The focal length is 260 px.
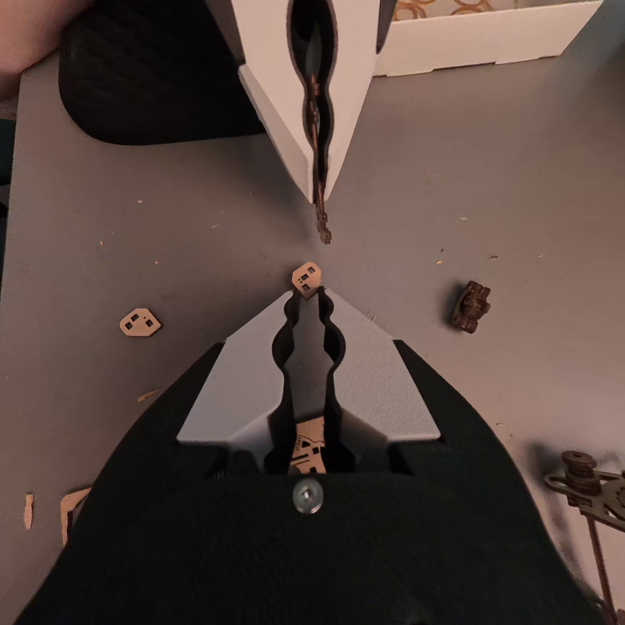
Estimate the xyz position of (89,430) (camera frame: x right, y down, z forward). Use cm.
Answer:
(-12.5, 6.6, 14.7)

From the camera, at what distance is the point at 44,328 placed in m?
0.158

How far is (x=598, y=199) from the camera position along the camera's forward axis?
0.624 feet

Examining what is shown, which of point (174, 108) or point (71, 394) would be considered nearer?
point (71, 394)

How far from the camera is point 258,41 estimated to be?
0.330ft

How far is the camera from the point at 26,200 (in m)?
0.176

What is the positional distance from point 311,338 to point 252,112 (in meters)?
0.162

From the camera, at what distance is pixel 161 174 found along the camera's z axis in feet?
0.602

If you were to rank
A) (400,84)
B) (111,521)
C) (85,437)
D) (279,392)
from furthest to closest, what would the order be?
(400,84), (85,437), (279,392), (111,521)

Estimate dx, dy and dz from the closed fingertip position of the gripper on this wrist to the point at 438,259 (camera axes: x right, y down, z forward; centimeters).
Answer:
(8.7, -2.2, 2.4)

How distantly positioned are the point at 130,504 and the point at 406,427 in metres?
0.062

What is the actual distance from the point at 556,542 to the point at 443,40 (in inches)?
12.94

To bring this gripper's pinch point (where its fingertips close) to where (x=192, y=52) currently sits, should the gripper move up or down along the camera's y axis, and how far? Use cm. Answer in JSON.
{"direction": "up", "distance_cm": 16.9}

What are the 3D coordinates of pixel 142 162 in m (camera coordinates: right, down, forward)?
(-0.120, -0.106, 0.185)

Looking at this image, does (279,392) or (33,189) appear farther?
(33,189)

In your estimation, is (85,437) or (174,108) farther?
(174,108)

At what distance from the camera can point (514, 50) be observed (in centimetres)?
20.6

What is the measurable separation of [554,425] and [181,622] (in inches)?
7.97

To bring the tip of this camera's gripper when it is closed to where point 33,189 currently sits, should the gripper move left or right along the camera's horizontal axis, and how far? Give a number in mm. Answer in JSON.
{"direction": "left", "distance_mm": 187}

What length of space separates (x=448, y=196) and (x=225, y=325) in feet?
0.584

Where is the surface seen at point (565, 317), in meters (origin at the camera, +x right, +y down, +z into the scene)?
(0.165, 0.003, 0.170)

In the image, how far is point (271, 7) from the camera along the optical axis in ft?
0.317

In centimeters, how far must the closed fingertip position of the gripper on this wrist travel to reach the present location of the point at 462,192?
13.6

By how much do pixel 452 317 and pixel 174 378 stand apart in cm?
17.5

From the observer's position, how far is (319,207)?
0.486ft

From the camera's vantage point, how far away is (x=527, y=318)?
0.170 meters

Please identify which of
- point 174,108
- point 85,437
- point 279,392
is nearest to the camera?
point 279,392
